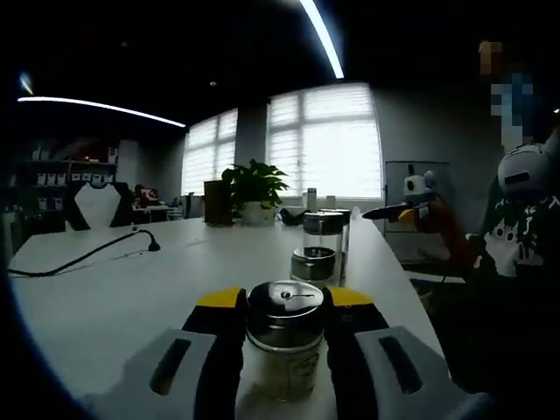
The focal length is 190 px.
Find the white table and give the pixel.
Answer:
(114, 306)

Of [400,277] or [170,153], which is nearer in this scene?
[400,277]

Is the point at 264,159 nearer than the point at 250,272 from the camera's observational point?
No

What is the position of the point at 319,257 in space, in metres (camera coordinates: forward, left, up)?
(0.167, -0.031, -0.046)

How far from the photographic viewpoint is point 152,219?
288.3 cm

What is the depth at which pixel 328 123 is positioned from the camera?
245.6 cm

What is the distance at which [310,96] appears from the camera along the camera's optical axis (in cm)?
253.8

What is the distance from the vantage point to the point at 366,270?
1.084 ft

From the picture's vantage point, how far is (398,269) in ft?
1.046

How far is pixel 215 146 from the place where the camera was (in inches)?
137.01

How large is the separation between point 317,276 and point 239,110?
143.92 inches

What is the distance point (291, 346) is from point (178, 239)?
2.015ft

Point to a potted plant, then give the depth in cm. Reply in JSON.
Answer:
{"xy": [254, 188], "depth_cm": 100.5}

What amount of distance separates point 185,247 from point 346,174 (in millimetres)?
2289

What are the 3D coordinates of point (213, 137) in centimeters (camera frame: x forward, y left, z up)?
(351.2, 154.8, 149.6)

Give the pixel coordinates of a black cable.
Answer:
(83, 258)

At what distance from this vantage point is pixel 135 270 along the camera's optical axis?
260mm

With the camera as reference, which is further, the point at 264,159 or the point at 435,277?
the point at 264,159

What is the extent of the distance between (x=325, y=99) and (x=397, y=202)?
72.02 inches

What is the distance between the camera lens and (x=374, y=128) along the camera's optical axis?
2.166 m
